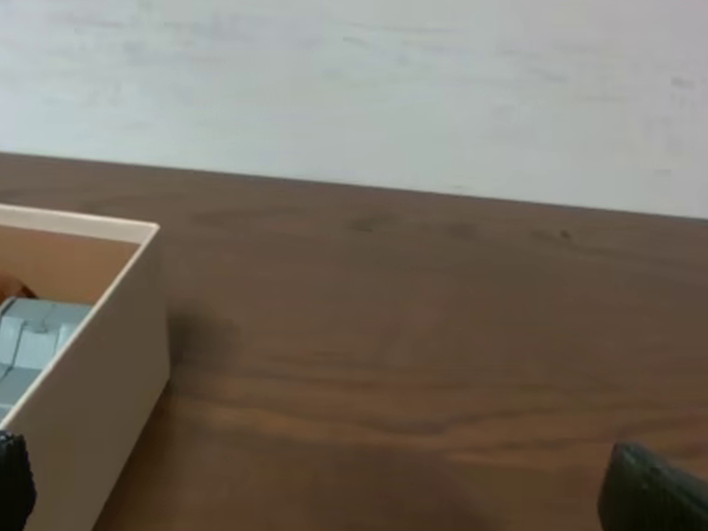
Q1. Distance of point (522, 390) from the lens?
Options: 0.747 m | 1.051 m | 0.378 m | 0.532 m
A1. 0.378 m

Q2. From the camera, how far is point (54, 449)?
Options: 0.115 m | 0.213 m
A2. 0.213 m

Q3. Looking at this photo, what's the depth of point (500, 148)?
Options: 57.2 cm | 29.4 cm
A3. 57.2 cm

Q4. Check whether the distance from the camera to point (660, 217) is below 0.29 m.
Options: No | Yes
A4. No

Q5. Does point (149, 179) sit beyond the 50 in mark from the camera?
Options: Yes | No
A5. No

